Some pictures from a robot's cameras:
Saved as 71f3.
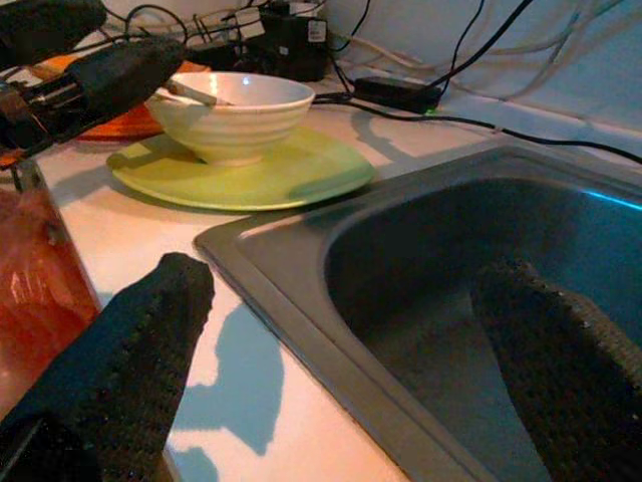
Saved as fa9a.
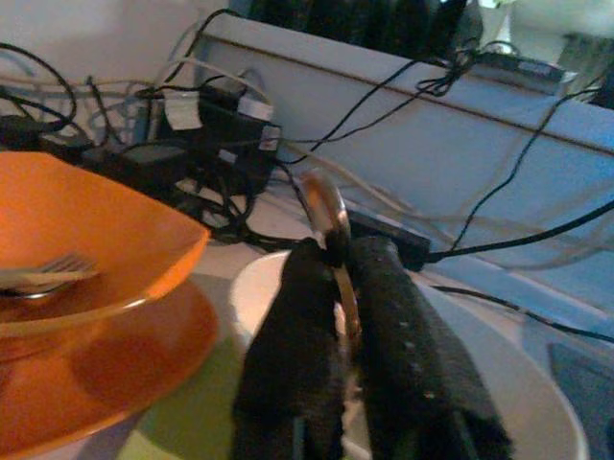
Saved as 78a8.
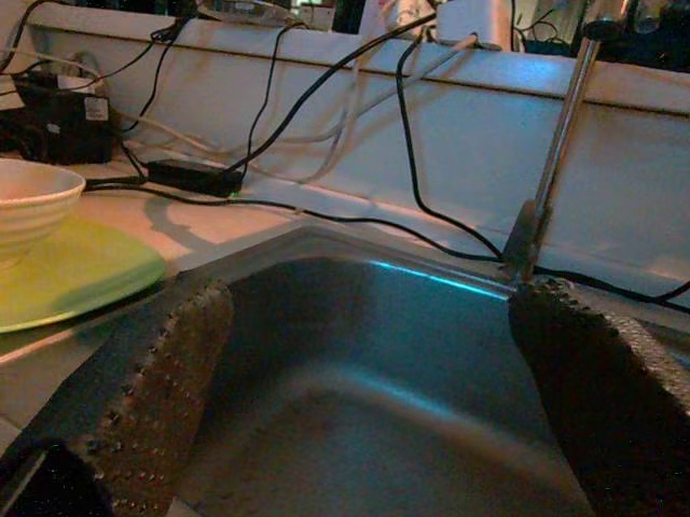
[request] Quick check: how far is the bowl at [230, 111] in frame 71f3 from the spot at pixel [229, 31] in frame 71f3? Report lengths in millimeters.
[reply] Around 584 millimetres.
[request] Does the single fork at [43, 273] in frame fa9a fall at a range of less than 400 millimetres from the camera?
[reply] yes
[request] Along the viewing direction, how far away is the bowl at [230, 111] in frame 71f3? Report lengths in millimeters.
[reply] Roughly 303 millimetres from the viewpoint.
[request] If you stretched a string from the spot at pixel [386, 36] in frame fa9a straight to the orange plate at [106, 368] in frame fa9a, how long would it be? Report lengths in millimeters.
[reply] About 544 millimetres.
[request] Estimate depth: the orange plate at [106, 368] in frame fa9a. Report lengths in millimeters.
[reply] Approximately 189 millimetres.
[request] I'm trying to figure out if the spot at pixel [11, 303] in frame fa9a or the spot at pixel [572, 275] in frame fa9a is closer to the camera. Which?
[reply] It's the spot at pixel [11, 303] in frame fa9a.
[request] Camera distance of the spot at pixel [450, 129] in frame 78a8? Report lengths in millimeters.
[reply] Its depth is about 504 millimetres.
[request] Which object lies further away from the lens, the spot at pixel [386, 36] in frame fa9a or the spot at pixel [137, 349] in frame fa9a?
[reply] Probably the spot at pixel [386, 36] in frame fa9a.
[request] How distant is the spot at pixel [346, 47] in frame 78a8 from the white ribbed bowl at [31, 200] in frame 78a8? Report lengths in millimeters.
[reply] Best guess: 383 millimetres.
